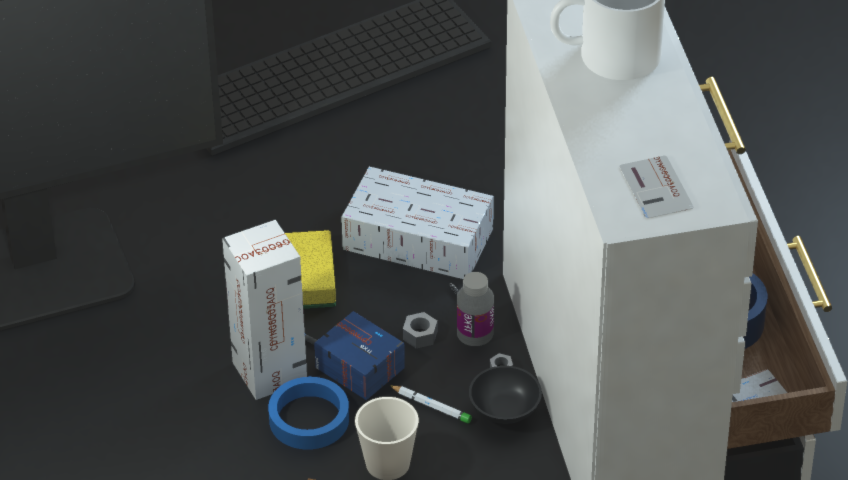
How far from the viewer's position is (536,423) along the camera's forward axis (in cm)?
331.9

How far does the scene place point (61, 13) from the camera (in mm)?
3240

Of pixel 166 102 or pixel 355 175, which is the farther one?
pixel 355 175

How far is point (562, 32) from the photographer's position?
305.8 cm

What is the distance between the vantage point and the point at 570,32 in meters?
3.115

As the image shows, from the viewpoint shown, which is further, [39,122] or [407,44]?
[407,44]

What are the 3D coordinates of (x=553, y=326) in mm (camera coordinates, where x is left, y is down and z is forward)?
(-151, 101, 3217)

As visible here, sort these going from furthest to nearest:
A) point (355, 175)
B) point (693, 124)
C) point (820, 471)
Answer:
point (355, 175)
point (820, 471)
point (693, 124)

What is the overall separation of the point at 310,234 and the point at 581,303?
0.575 metres

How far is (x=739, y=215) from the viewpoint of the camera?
9.511ft

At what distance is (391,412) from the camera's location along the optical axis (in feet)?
10.688

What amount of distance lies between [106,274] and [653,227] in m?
0.884

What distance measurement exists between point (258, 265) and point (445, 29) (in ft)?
2.378

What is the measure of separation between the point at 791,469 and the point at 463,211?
1.849 feet

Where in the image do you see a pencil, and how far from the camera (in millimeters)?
(433, 404), 3330 millimeters

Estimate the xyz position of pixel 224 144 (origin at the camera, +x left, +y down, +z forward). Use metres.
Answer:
(0.265, -0.127, 3.662)

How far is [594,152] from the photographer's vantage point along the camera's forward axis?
297.1cm

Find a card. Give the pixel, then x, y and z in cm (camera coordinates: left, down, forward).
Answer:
[656, 186], at (-24.7, -5.7, 293.1)

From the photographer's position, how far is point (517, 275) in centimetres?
340.0
